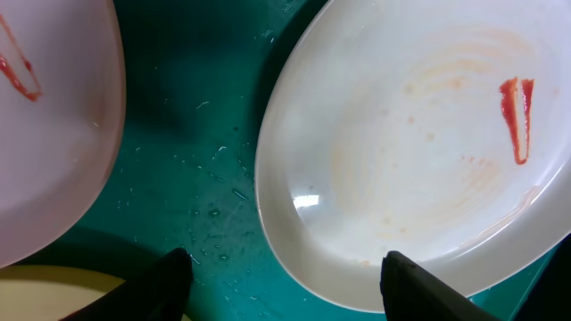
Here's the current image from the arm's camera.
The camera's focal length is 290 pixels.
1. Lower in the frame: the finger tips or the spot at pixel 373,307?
the spot at pixel 373,307
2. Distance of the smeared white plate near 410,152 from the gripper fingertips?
86 millimeters
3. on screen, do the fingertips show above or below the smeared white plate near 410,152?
below
